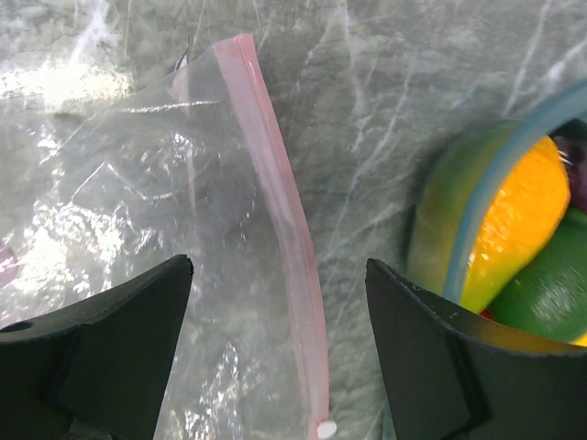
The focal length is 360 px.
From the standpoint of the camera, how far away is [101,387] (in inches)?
3.18

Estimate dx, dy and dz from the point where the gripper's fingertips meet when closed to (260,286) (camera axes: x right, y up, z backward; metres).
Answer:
(-0.013, -0.020, -0.063)

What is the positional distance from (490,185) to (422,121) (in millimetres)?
81

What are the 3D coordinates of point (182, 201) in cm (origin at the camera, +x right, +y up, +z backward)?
(-5.6, 1.1, -18.3)

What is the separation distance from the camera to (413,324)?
0.091 m

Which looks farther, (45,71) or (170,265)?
(45,71)

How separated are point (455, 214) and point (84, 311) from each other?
15.8 cm

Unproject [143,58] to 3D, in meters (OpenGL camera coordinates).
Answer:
(-0.066, 0.073, -0.158)

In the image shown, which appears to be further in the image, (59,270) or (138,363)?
(59,270)

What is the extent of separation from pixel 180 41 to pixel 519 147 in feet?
0.495

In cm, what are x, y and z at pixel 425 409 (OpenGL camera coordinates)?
(3.1, -4.3, -8.2)

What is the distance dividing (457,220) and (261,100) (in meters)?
0.112

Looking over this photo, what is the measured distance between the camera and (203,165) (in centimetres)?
18.1

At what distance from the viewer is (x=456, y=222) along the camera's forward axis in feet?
0.564

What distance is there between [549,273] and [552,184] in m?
0.055

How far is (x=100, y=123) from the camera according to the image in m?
0.161

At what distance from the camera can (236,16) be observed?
6.47 inches

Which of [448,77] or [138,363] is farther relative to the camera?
[448,77]

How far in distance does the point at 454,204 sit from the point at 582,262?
0.291 ft

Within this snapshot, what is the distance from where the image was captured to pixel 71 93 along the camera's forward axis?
0.505ft

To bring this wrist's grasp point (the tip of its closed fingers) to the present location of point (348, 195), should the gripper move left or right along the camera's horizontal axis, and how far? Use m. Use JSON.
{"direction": "right", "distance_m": 0.039}

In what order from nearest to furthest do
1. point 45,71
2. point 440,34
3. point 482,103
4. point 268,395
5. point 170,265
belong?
1. point 170,265
2. point 45,71
3. point 440,34
4. point 482,103
5. point 268,395

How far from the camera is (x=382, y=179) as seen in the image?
0.215 meters

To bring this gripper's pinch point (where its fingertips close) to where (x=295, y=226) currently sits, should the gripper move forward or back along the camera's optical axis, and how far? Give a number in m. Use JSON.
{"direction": "forward", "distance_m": 0.058}

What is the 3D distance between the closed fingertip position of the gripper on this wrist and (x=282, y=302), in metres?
0.078

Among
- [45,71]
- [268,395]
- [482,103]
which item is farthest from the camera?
[268,395]

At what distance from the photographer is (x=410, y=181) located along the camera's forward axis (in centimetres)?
22.2
